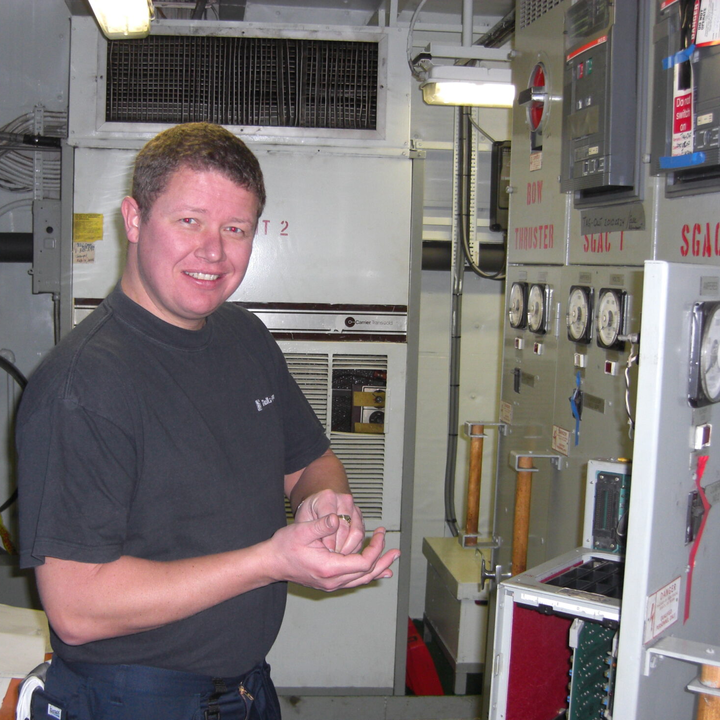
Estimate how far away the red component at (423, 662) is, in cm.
410.0
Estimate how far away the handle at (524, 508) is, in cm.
247.3
